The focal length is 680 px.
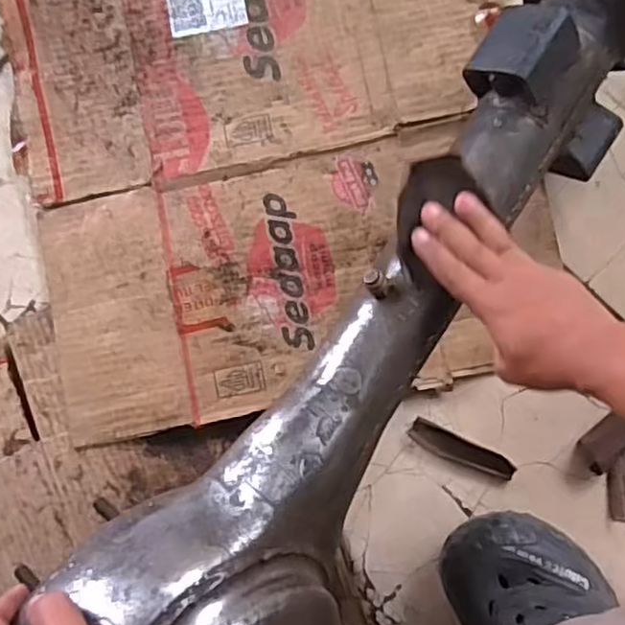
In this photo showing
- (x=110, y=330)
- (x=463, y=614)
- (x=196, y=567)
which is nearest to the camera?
(x=196, y=567)

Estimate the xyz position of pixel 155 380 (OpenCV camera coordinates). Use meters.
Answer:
(-0.143, 0.065, 0.637)

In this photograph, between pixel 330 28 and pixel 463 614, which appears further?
pixel 330 28

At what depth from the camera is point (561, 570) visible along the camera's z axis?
0.55 m

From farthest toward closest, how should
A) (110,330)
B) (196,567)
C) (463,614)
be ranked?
1. (110,330)
2. (463,614)
3. (196,567)

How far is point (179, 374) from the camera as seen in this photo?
2.079ft

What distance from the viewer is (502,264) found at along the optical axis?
0.47 metres

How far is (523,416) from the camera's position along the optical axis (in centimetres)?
60.6

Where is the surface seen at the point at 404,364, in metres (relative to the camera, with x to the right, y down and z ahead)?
(0.070, 0.040, 0.498)

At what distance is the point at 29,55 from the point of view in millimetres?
696

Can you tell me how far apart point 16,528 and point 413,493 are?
377 mm

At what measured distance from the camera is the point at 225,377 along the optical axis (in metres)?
0.63

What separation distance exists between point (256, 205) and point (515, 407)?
1.003 feet

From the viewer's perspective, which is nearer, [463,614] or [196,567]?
[196,567]

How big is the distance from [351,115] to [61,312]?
0.33 meters

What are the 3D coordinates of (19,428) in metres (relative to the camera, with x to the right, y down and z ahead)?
(-0.275, 0.112, 0.658)

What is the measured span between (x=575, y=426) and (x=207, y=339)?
34.5 cm

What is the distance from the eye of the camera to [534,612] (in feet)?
1.71

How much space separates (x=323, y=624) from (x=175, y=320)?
30.1 centimetres

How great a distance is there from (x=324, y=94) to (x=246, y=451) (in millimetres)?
357

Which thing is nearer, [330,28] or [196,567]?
[196,567]

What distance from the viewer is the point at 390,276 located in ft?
1.66

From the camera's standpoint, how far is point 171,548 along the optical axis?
1.391ft
